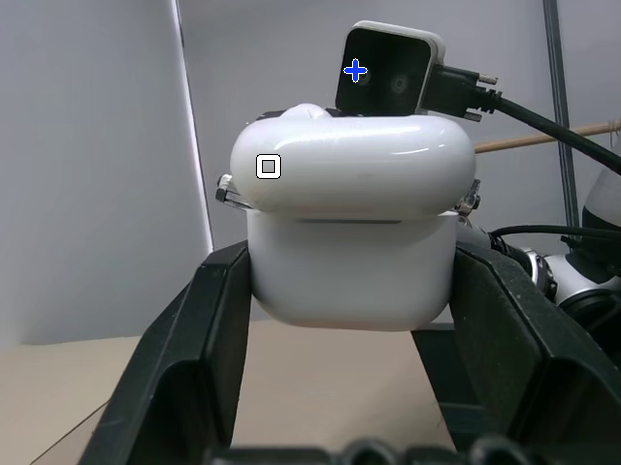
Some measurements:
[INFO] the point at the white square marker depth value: 7.2cm.
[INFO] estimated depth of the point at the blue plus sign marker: 18.0cm.
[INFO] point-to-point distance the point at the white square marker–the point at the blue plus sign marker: 12.9cm.
